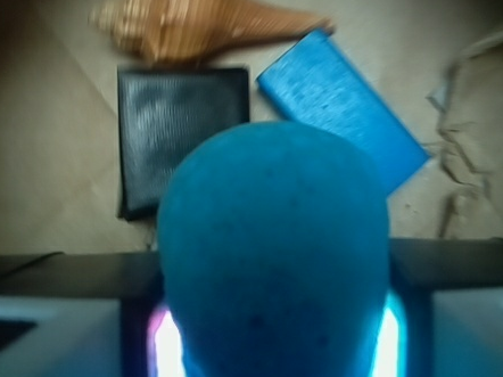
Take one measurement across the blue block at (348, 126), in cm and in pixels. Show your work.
Actual size ≈ 6.1 cm
Edges: (286, 54), (399, 185)
Apparent size = √((399 − 286)² + (185 − 54)²) = 173 px
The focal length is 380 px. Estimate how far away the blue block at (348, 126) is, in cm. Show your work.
Depth = focal length × actual size ÷ apparent size = 380 × 6.1 ÷ 173 = 13.4 cm
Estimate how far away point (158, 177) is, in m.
0.115
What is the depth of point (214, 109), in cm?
12.1
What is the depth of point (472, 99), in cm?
14.2
